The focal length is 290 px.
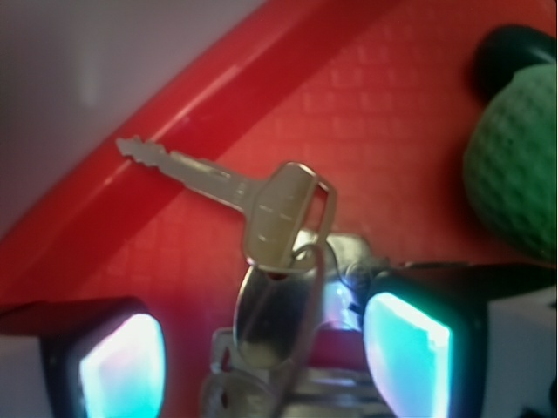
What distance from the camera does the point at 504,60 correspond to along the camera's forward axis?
0.214 ft

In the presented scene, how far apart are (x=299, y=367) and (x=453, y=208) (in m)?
0.056

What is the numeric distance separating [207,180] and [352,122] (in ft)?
0.143

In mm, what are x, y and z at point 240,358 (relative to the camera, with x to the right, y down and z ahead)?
(-6, 36, 69)

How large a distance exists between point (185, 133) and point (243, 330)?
5.2cm

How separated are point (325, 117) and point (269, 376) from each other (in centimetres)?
7.0

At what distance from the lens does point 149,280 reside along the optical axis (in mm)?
78

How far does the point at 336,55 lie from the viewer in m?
0.085

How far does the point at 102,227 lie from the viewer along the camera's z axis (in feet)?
0.251

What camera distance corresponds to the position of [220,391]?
0.226 feet

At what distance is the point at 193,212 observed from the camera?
8.0cm

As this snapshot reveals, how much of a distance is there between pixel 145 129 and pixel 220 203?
0.027 meters

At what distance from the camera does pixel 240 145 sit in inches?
3.24

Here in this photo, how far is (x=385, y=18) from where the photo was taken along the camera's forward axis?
0.281 ft

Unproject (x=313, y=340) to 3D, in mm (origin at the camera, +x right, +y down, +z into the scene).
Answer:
(12, 31, 68)

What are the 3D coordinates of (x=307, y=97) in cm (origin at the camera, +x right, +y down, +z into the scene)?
(1.2, -3.4, 8.3)

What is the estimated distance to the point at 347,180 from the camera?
0.077 m

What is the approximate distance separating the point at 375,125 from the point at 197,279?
2.54 inches
